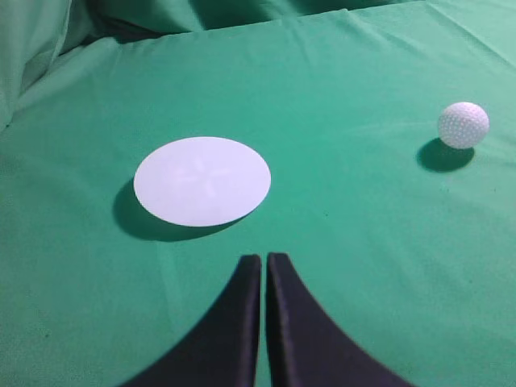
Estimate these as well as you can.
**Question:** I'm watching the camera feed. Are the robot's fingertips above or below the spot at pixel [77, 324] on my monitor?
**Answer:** The robot's fingertips appear above the spot at pixel [77, 324] in the photo.

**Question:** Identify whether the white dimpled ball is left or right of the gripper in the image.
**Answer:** My answer: right.

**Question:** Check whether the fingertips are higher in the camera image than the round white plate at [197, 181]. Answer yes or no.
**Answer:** No.

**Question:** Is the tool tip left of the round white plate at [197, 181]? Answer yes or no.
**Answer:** No

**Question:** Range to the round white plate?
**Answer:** The camera is 0.346 m from the round white plate.

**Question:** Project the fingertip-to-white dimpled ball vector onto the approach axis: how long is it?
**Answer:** I'd say 0.225 m.

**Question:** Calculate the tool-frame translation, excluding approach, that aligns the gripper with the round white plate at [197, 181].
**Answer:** The alignment correction needed for the round white plate at [197, 181] in the gripper frame is 0.056 m left and 0.053 m down.

